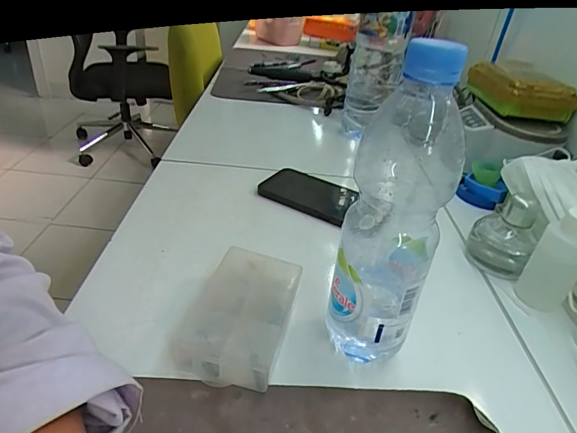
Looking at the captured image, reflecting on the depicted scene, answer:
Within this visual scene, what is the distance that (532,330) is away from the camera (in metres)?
0.388

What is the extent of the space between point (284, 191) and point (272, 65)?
2.057 feet

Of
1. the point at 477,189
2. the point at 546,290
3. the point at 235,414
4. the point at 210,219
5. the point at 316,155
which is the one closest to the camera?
the point at 235,414

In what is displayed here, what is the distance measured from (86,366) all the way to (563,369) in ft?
1.206

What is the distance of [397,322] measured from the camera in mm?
301

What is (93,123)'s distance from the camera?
2.510m

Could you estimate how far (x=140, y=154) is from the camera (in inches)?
96.79

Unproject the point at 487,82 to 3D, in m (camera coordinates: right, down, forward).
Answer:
(0.339, -0.227, 0.702)

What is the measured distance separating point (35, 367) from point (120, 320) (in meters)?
0.144

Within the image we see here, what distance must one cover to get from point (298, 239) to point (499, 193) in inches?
10.73

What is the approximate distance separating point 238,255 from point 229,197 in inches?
7.20

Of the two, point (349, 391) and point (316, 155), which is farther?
point (316, 155)

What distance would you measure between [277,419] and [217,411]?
42 mm

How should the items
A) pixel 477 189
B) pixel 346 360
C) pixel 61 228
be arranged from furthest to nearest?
pixel 61 228, pixel 477 189, pixel 346 360

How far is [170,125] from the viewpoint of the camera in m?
2.396

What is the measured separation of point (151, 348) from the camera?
1.060 feet

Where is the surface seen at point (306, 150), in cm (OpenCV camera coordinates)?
(4.7, -17.0, 106.2)

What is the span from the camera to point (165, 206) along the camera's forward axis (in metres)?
0.513

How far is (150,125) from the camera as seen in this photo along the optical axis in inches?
102.12

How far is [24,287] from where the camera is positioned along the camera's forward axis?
274 mm

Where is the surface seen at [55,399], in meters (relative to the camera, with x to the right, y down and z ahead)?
(-0.113, 0.089, 0.200)

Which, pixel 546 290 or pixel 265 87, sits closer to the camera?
pixel 546 290

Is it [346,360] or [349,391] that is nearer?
[349,391]
